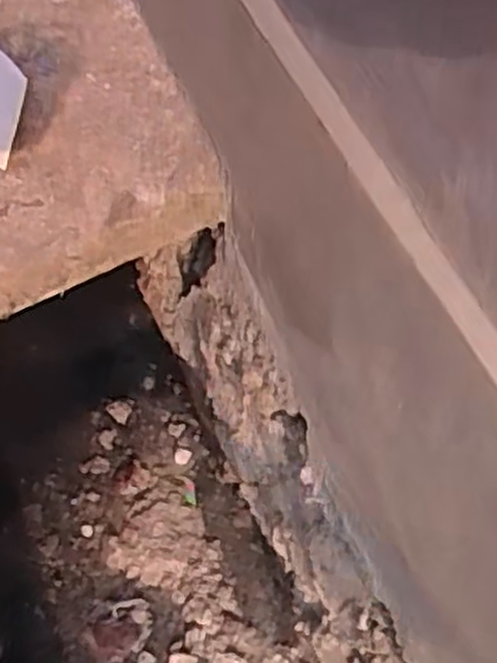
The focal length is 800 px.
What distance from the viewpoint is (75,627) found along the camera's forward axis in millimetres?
879

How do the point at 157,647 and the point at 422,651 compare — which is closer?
the point at 422,651

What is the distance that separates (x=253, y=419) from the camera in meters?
0.704

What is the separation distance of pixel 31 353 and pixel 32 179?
47.3 centimetres

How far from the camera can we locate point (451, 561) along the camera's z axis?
456mm

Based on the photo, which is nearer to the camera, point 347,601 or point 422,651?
point 422,651

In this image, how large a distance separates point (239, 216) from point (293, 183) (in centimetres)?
9.8

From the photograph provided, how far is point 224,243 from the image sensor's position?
2.128ft

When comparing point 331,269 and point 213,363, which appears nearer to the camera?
point 331,269

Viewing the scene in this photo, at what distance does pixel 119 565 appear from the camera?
3.018 feet

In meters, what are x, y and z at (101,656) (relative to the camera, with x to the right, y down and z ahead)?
(-0.164, 0.363, 0.863)

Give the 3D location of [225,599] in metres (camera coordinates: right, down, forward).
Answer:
(-0.026, 0.310, 0.907)

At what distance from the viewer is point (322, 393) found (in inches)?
22.05

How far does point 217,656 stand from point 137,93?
1.959 ft

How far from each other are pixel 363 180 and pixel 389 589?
28.0cm

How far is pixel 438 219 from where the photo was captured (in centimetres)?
40.9

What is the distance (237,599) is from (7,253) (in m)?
0.517

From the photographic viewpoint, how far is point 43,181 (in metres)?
0.624

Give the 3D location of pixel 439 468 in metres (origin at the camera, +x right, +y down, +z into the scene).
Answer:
(0.104, 0.075, 0.440)

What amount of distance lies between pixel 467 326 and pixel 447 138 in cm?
8.8

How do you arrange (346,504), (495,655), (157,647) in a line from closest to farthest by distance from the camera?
(495,655)
(346,504)
(157,647)

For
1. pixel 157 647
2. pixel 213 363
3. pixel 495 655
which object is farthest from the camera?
pixel 157 647

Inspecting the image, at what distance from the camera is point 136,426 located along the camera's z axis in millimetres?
1017
